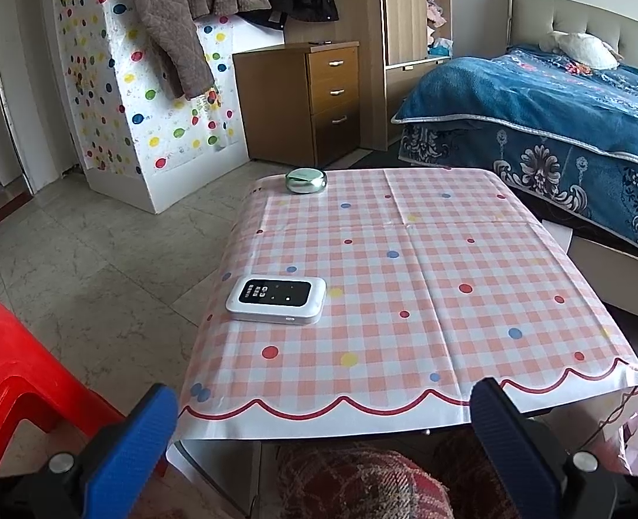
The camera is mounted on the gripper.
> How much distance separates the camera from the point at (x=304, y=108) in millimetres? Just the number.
1499
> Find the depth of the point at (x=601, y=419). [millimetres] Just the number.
354
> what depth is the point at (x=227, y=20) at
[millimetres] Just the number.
1417
